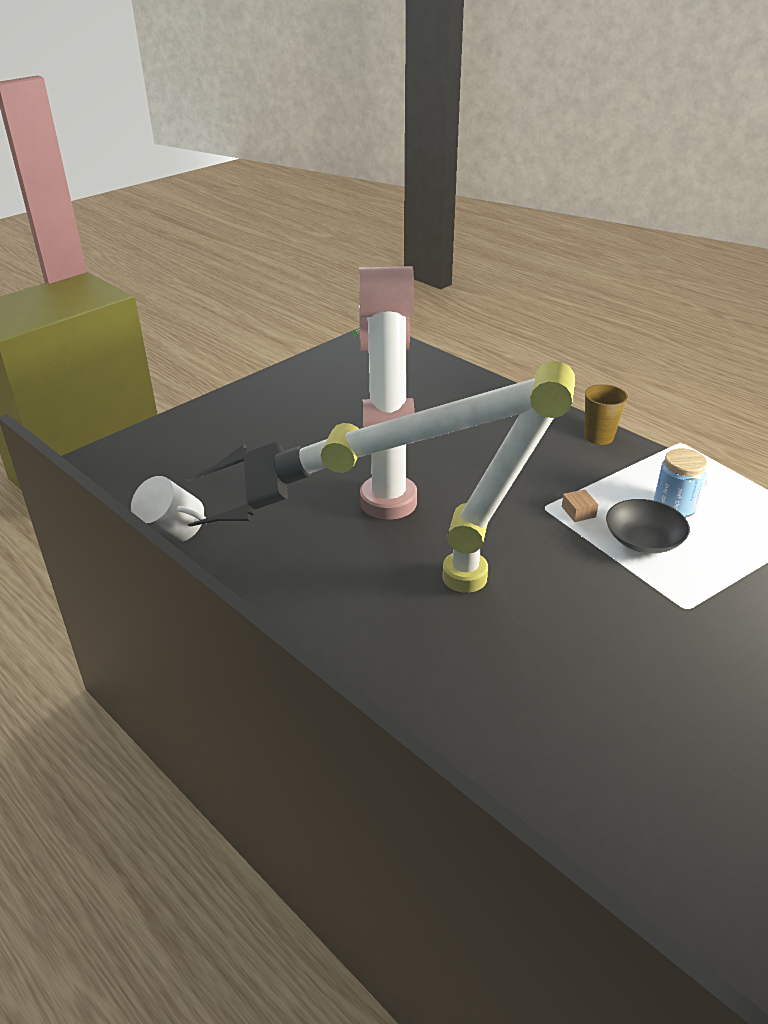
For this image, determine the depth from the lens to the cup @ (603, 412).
Its depth is about 1.8 metres.
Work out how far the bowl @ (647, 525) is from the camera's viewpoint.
Maybe 1.6 metres.
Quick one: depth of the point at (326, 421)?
It's roughly 1.9 metres from the lens.
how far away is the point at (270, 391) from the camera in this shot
2.0 metres or so.
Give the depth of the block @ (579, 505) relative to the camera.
Roughly 1.6 metres.
